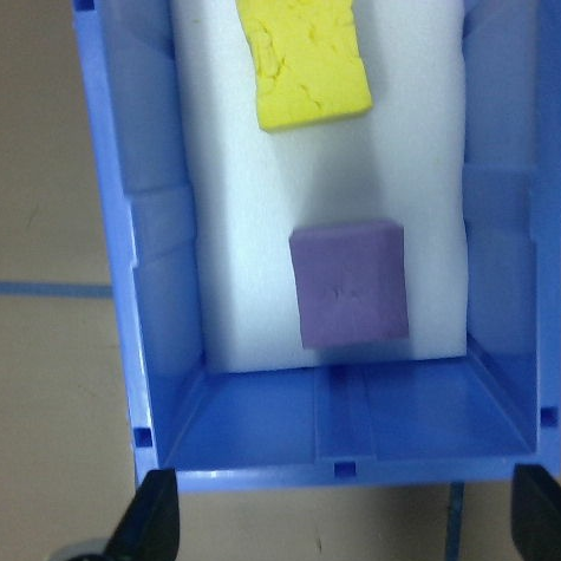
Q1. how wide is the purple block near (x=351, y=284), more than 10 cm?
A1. nope

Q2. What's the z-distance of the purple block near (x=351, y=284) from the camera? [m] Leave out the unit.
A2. 0.293

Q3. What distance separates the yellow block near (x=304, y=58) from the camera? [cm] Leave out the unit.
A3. 27.3

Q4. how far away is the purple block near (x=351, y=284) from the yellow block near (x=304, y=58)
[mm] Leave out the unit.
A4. 117

